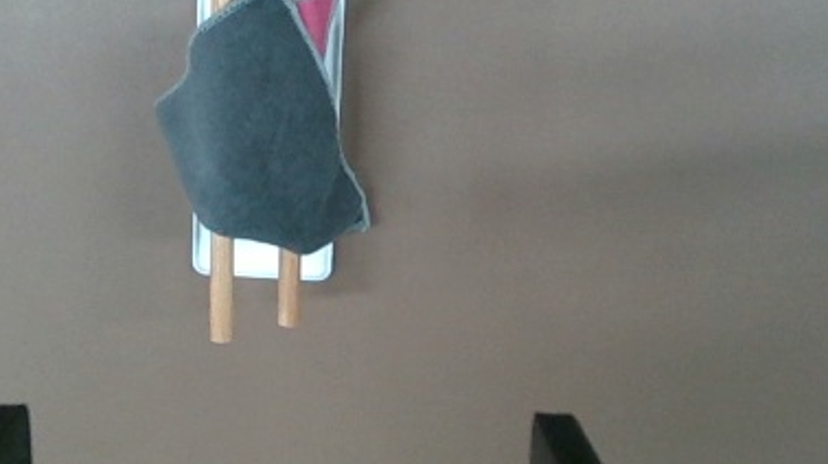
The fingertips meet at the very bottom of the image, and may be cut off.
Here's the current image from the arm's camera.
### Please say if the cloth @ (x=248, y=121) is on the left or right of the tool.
left

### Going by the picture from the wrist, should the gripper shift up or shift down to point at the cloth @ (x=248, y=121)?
up

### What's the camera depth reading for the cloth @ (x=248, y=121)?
about 0.504 m

